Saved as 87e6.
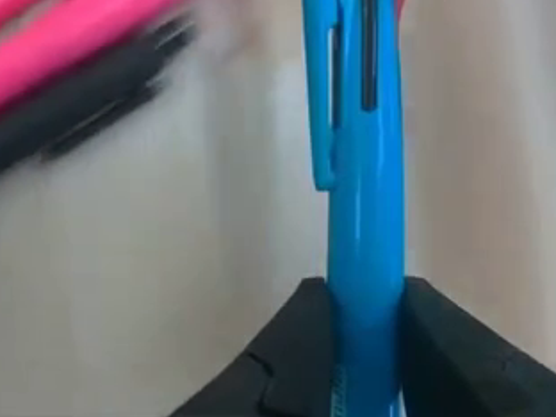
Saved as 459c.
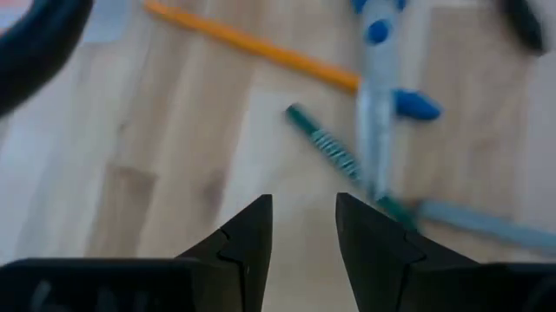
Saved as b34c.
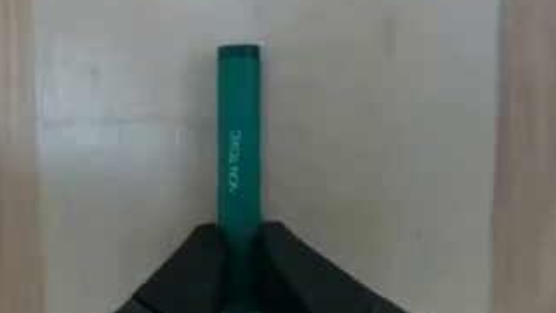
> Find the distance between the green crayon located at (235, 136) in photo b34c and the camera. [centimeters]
The camera is 9.2 centimetres from the green crayon located at (235, 136) in photo b34c.
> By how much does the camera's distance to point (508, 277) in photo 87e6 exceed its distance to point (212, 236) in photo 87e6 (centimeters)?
2.5 centimetres behind.
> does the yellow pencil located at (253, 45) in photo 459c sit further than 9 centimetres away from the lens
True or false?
True
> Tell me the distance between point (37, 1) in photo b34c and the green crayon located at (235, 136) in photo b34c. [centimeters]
Somewhere around 3.9 centimetres.
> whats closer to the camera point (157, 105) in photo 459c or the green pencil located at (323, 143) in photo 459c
Looks like the green pencil located at (323, 143) in photo 459c.
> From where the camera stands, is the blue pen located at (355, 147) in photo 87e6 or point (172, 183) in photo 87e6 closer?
The blue pen located at (355, 147) in photo 87e6 is closer.
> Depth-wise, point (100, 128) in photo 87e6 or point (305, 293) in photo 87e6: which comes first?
Point (305, 293) in photo 87e6 is the nearer one.
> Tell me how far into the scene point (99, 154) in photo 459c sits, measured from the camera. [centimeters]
17.7 centimetres, roughly.
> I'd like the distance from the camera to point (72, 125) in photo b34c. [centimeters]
Maybe 9.1 centimetres.
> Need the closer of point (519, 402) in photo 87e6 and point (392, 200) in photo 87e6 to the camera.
Point (519, 402) in photo 87e6 sits closer.
